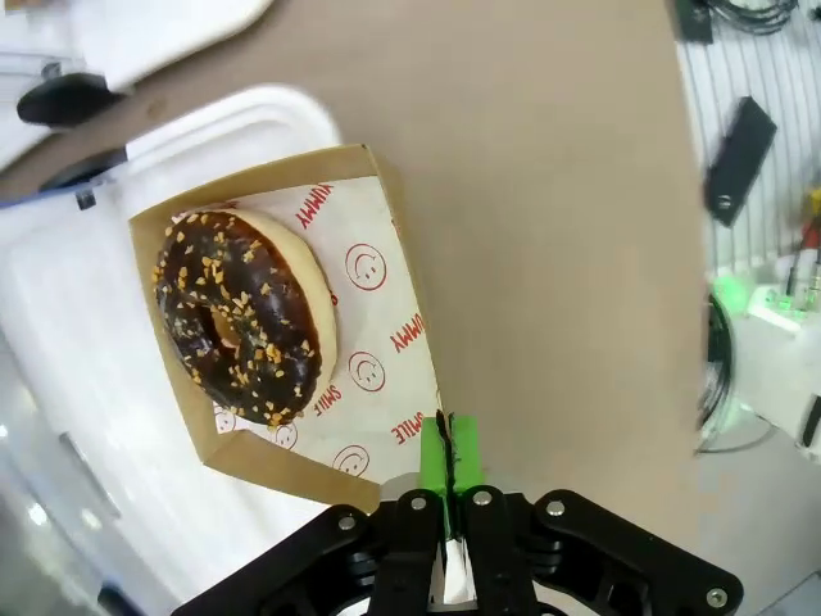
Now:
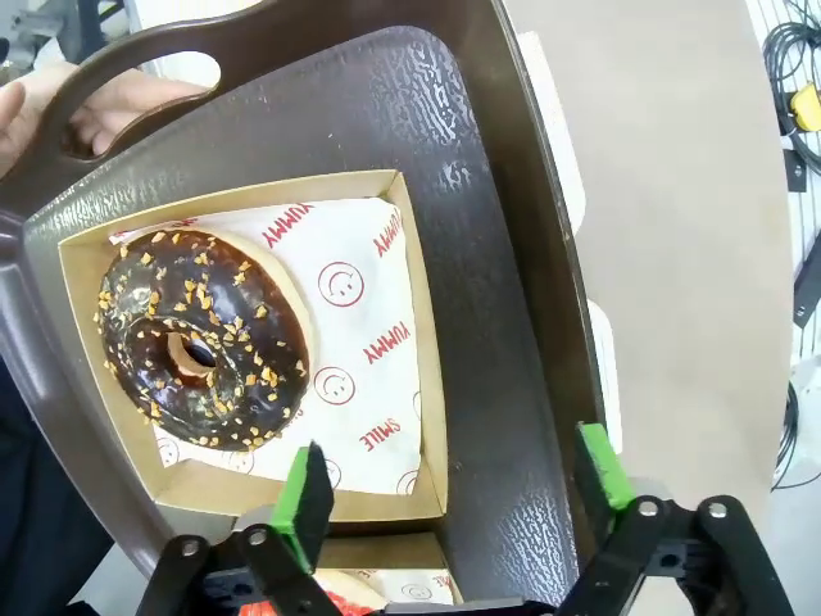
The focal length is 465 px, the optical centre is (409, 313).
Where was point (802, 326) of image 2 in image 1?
[729, 224]
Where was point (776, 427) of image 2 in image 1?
[692, 345]
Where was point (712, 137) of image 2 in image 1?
out of view
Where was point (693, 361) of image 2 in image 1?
[518, 211]
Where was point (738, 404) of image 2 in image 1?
[617, 297]
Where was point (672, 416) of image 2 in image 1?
[496, 306]
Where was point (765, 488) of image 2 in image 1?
[685, 443]
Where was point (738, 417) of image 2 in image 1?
[621, 320]
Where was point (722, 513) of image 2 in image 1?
on the gripper
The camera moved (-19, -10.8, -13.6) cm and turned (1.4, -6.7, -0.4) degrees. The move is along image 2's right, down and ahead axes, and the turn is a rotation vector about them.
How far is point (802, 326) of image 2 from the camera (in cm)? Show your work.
Match in image 1: (729, 224)
Lens distortion: too large to triangulate
Depth ≈ 52.7 cm
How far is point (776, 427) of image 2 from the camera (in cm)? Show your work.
Match in image 1: (692, 345)
Lens distortion: too large to triangulate
Depth ≈ 44.4 cm
